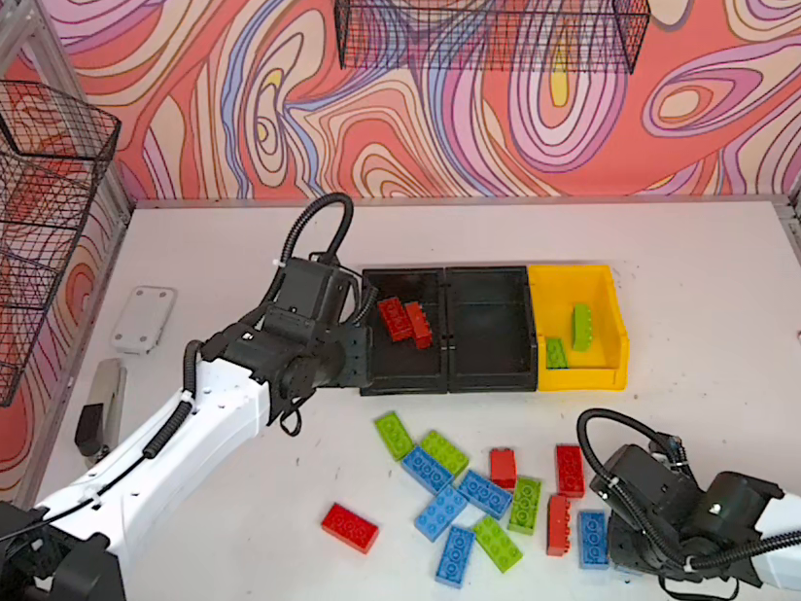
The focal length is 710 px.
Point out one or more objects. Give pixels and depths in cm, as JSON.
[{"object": "yellow bin", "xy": [555, 292], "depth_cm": 107.8}, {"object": "white plastic plate", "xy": [147, 312], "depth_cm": 107.3}]
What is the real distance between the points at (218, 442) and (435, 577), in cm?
40.3
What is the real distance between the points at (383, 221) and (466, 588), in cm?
65.0
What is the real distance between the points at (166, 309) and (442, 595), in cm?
57.7
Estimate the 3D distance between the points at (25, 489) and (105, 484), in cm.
61.5
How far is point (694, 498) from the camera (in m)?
0.658
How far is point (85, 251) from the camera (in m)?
1.162
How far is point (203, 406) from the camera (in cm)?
53.6
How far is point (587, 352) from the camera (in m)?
1.040
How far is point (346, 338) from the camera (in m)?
0.773
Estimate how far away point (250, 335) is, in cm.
61.1
